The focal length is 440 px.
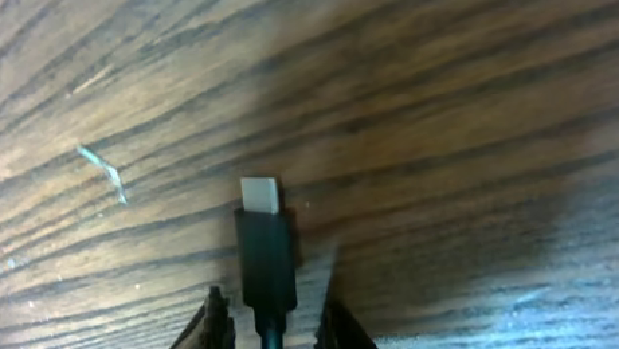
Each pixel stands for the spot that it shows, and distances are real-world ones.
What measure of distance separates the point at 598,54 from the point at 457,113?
2.1cm

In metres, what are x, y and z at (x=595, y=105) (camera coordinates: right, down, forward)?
(0.044, -0.011, 0.069)

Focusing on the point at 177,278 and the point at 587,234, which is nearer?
the point at 587,234

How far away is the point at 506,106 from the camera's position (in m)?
0.072

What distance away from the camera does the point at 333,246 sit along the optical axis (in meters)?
0.090

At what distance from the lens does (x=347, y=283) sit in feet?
0.304

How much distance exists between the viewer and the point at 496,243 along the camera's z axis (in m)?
0.081

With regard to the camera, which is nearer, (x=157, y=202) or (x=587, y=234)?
(x=587, y=234)

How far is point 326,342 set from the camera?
81 millimetres

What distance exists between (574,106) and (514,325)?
0.142 ft

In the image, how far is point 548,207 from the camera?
77mm

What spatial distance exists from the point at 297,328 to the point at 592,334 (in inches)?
2.29

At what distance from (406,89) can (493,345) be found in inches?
2.16

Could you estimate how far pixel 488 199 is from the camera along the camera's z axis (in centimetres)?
7.9

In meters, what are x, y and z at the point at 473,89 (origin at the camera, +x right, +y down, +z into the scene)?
(0.027, -0.014, 0.072)

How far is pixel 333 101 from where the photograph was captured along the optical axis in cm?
7.9

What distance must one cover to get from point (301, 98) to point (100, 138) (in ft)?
0.158

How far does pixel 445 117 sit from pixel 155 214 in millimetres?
66

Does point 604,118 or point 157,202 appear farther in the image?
point 157,202

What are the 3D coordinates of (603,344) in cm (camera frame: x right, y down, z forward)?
(5.4, 3.1, 8.4)

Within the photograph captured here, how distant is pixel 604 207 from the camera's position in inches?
2.93
